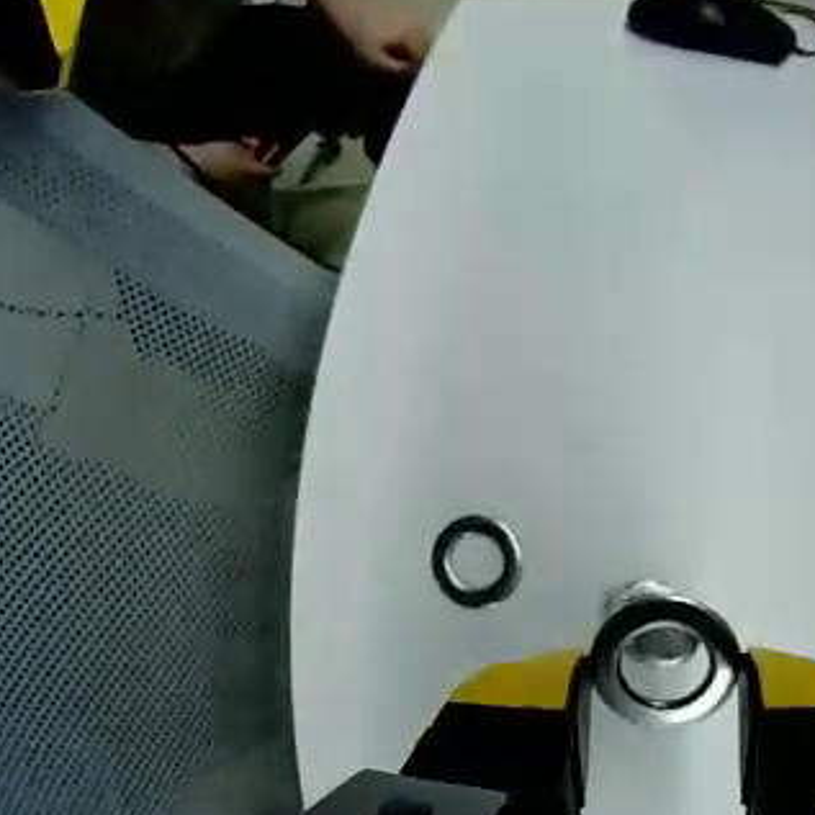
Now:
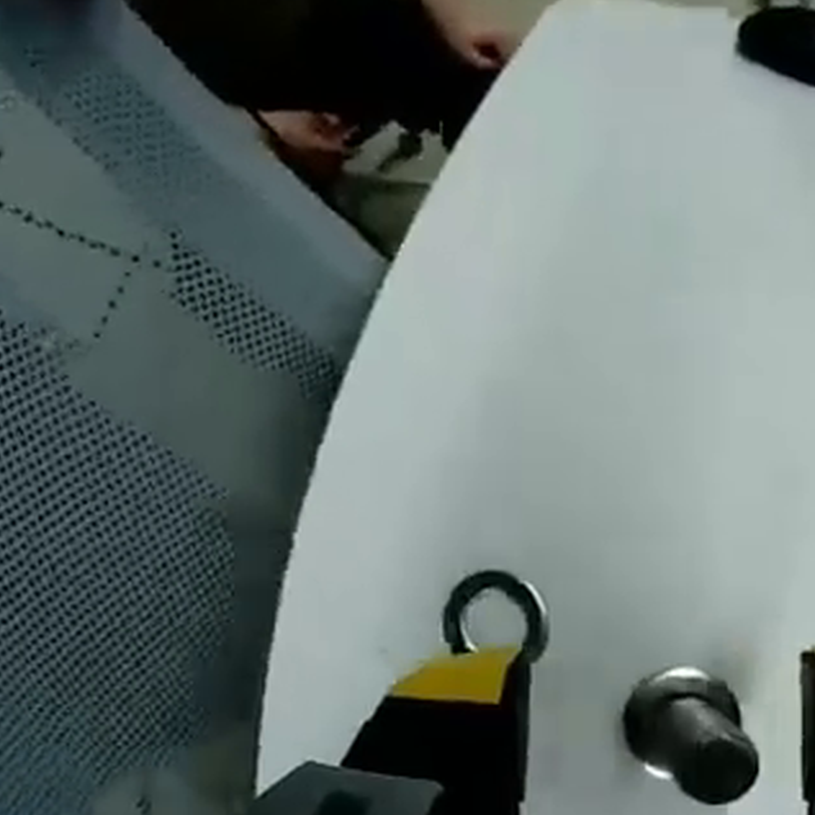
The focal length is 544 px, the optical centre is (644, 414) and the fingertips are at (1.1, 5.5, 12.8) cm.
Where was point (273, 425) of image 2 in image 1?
[251, 439]
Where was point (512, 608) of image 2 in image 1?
[489, 545]
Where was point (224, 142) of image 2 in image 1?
[167, 197]
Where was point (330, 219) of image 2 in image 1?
[271, 243]
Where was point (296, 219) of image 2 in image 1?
[239, 248]
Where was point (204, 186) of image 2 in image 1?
[146, 232]
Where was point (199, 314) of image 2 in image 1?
[160, 354]
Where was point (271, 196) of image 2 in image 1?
[212, 231]
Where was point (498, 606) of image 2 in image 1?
[477, 547]
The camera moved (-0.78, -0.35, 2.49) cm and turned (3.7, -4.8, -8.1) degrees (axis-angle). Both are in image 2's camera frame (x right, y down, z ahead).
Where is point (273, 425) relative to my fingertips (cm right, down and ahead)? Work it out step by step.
Match in image 1: (251, 439)
Lens distortion: too large to triangulate
Depth by eye ≈ 19.0 cm
Right of the camera ≈ -15.6 cm
Down from the camera ≈ 0.4 cm
From the fingertips = (right, down, depth) − fingertips = (-15.6, 0.4, 19.0) − (1.1, 5.5, 12.8) = (-16.7, -5.1, 6.2) cm
Is that point where the fingertips would close? no
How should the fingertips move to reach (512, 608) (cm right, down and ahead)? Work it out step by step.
Match in image 1: (489, 545)
Lens distortion: too large to triangulate
Depth by eye ≈ 17.2 cm
Right of the camera ≈ -4.4 cm
Down from the camera ≈ 6.5 cm
From the fingertips = (right, down, depth) − fingertips = (-4.4, 6.5, 17.2) − (1.1, 5.5, 12.8) = (-5.5, 1.0, 4.4) cm
Is that point where the fingertips would close? no
